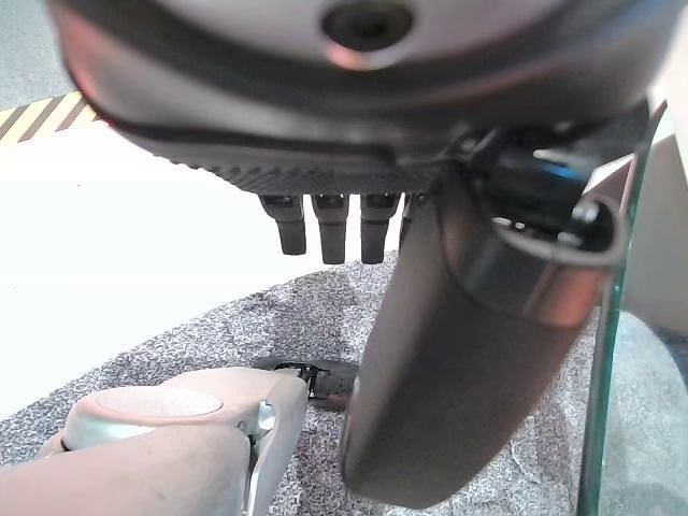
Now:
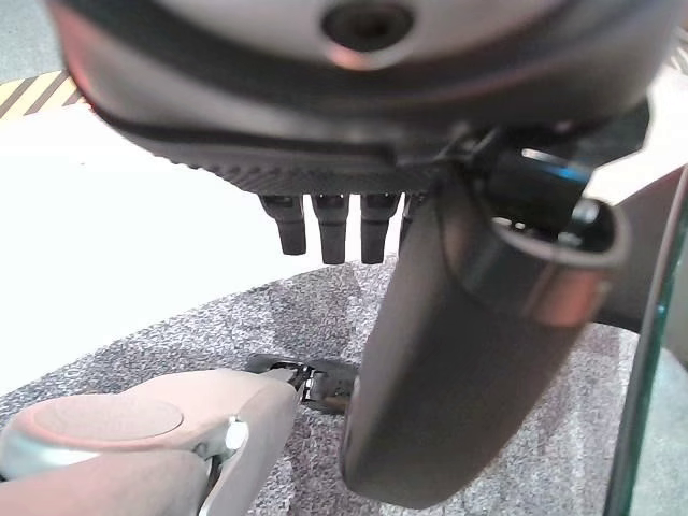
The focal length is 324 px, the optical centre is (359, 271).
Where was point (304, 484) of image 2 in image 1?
[314, 479]
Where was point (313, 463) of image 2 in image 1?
[321, 458]
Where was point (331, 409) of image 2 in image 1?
[334, 405]
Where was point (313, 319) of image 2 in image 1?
[311, 321]
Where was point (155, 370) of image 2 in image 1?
[161, 379]
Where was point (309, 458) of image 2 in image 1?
[316, 453]
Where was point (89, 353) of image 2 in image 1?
[96, 367]
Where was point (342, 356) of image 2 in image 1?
[342, 354]
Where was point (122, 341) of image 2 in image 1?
[127, 353]
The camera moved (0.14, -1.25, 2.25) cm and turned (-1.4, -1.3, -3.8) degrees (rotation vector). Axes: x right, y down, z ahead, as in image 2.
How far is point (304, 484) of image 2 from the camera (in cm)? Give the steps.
Same point in image 1: (314, 479)
Lens distortion: small
Without the rotation = (314, 479) rotated by (1.4, 1.3, 3.8) degrees = (309, 464)
Disparity in y = 464 − 484 = -20 px
Pixels from centre = 464 − 271 = 193 px
Depth = (focal length × move down − pixels from centre × move ahead) / disparity = (324 × (-1.25) − 193 × 2.25) / (-20) = (-405 − 434.25) / (-20) = -839.25 / (-20) = 42.0 cm
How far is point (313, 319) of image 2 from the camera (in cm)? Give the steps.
Same point in image 1: (311, 321)
Lens distortion: small
Without the rotation = (311, 321) rotated by (1.4, 1.3, 3.8) degrees = (316, 310)
Disparity in y = 310 − 319 = -9 px, too small to triangulate
Depth by eye ≈ 47.2 cm
